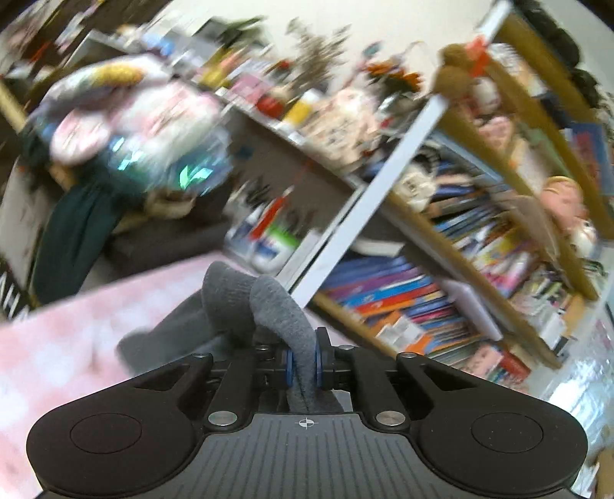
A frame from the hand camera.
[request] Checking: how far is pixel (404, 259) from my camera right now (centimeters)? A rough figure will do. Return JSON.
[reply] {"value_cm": 71}
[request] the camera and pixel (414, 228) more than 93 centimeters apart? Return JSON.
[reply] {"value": false}
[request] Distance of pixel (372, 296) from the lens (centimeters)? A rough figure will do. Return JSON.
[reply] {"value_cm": 70}
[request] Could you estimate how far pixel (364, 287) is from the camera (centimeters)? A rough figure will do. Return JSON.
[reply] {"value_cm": 70}
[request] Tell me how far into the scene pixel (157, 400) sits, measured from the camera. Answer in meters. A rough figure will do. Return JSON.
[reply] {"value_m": 0.06}
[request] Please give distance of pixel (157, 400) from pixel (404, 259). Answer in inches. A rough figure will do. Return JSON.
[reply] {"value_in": 28}
